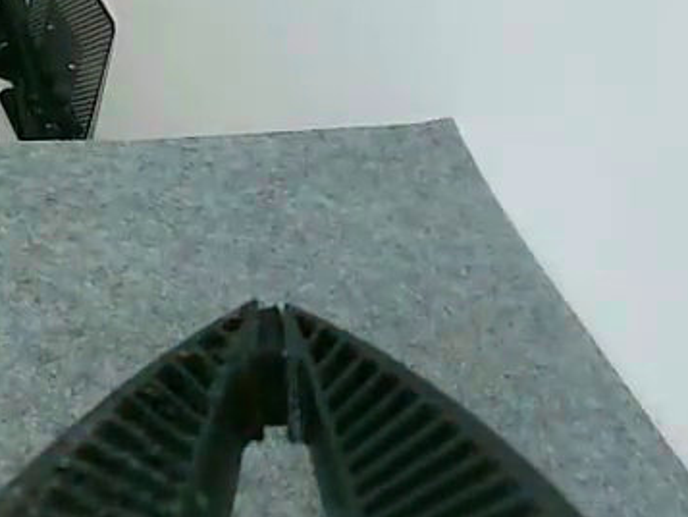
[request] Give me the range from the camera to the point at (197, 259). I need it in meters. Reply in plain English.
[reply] It's roughly 0.440 meters from the lens.
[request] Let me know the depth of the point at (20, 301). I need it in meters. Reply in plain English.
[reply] Around 0.393 meters.
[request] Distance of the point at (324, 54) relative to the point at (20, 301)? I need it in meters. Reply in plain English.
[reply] Somewhere around 0.369 meters.
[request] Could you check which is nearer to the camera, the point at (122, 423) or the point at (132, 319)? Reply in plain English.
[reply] The point at (122, 423), by the look of it.
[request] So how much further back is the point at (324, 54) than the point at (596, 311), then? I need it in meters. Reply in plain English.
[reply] Approximately 0.195 meters.
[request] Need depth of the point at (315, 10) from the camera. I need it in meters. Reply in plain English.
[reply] Somewhere near 0.694 meters.
